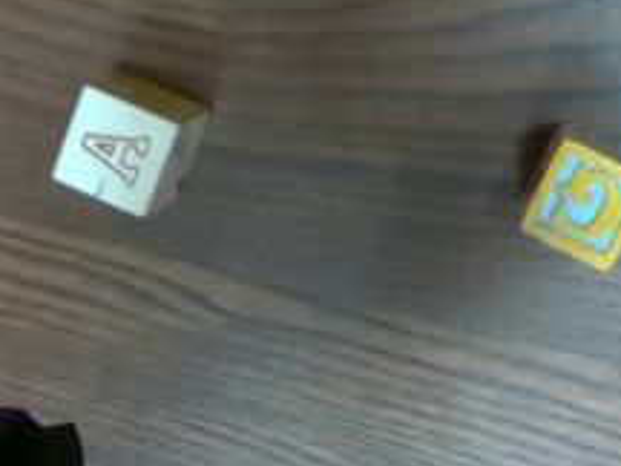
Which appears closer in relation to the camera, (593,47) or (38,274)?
(593,47)

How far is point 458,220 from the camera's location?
0.973 feet

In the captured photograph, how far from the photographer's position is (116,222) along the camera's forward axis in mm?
323

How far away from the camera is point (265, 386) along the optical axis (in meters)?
0.327

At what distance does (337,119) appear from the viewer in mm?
297

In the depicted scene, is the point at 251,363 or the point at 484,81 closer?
the point at 484,81

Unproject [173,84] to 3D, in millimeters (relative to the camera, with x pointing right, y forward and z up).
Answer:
(-42, 306, 47)

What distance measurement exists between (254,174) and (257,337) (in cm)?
5.5

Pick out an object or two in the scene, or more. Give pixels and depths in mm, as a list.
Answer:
- yellow cube (585, 197): 255 mm

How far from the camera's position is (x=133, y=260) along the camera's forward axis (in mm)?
326

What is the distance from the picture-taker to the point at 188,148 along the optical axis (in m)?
0.298

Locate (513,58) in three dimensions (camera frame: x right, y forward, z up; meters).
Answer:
(0.062, 0.279, 0.053)

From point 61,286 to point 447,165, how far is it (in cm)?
13.5

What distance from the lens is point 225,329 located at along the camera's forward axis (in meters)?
0.325

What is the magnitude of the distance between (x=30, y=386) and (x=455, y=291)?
0.149 m

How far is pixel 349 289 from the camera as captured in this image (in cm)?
31.1

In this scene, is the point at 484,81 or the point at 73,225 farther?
the point at 73,225

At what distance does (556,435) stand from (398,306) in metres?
0.068
